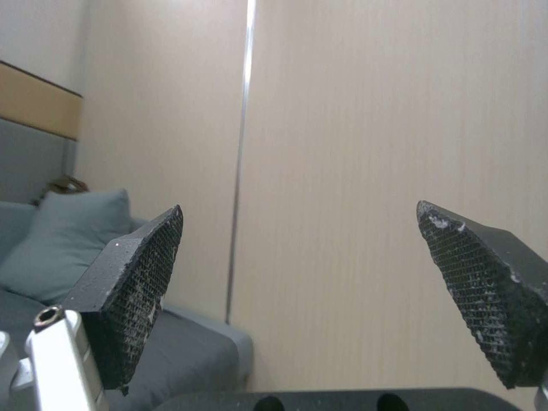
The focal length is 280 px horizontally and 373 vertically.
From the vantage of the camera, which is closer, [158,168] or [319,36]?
[319,36]

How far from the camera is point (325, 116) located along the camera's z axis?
2.853ft

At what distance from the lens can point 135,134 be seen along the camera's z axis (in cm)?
132.6

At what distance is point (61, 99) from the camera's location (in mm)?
1560

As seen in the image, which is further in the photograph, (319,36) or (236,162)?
(236,162)

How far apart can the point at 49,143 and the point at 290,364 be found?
1542 millimetres

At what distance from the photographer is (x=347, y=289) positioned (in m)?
0.81

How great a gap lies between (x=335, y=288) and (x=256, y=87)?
58.8cm

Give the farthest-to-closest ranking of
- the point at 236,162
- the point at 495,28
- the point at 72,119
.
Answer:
the point at 72,119, the point at 236,162, the point at 495,28

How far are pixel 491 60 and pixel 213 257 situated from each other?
0.95 meters

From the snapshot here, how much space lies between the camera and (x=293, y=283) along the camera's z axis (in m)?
0.90

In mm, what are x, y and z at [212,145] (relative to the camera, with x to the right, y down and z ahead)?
(-245, -175, 1089)

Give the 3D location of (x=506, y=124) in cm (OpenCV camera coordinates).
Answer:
(54.2, -14.3, 64.8)

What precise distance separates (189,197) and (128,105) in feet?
1.81

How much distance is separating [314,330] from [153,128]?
96.2 centimetres

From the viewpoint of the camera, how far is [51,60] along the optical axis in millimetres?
1519

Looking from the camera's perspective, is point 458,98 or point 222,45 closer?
point 458,98

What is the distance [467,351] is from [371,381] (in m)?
0.25

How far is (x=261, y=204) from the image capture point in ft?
3.18

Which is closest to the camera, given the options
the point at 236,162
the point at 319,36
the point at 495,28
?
the point at 495,28

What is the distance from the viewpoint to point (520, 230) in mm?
632

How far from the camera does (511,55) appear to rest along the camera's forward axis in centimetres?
64.6

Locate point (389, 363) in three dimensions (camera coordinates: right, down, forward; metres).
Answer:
(0.309, 0.323, 0.755)
